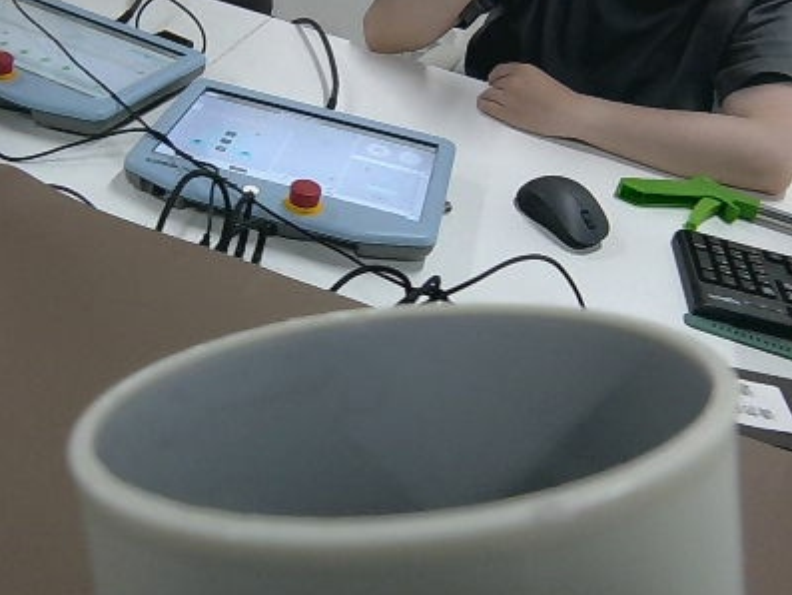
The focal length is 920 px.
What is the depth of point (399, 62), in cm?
124.9
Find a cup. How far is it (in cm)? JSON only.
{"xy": [403, 490], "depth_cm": 15.6}
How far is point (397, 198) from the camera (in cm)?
88.5
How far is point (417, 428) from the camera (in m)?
0.154
